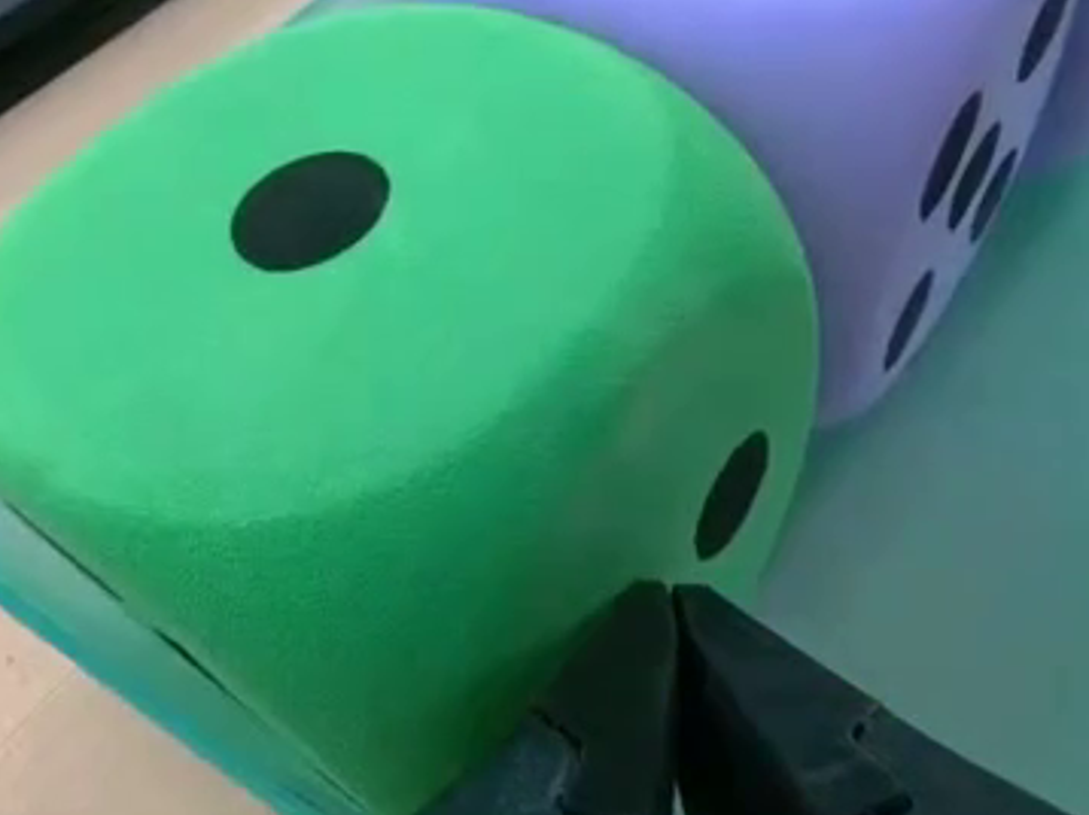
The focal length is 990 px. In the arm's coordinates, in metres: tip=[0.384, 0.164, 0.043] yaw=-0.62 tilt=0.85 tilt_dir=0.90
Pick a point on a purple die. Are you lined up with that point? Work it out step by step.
Purple die: at (825, 98)
Spot straight below the gripper: (622, 713)
Gap right in the picture ≈ 0.020 m
Gap up in the picture ≈ 0.058 m
Picture right, in the arm's axes = (cos(yaw), sin(yaw)) = (cos(-0.62), sin(-0.62)) = (0.814, -0.581)
Picture up, in the arm's axes = (-sin(yaw), cos(yaw)) = (0.581, 0.814)
Move = gap right × picture right + gap up × picture up = 0.020 × (0.814, -0.581) + 0.058 × (0.581, 0.814) = (0.050, 0.036) m
Goal = tip + move = (0.384, 0.164) + (0.050, 0.036) = (0.434, 0.200) m
Length of the move = √(0.050² + 0.036²) = 0.062 m
Lined up (within 0.02 m)? 0.062 ≥ 0.02, so no
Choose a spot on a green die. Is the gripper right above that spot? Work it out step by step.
Green die: at (387, 372)
Spot straight below the gripper: (622, 713)
Gap right in the picture ≈ -0.028 m
Gap up in the picture ≈ 0.012 m
Picture right, in the arm's axes = (cos(yaw), sin(yaw)) = (cos(-0.62), sin(-0.62)) = (0.814, -0.581)
Picture up, in the arm's axes = (-sin(yaw), cos(yaw)) = (0.581, 0.814)
Move = gap right × picture right + gap up × picture up = -0.028 × (0.814, -0.581) + 0.012 × (0.581, 0.814) = (-0.016, 0.026) m
Goal = tip + move = (0.384, 0.164) + (-0.016, 0.026) = (0.368, 0.190) m
Length of the move = √((-0.016)² + 0.026²) = 0.031 m
Lined up (within 0.02 m)? 0.031 ≥ 0.02, so no
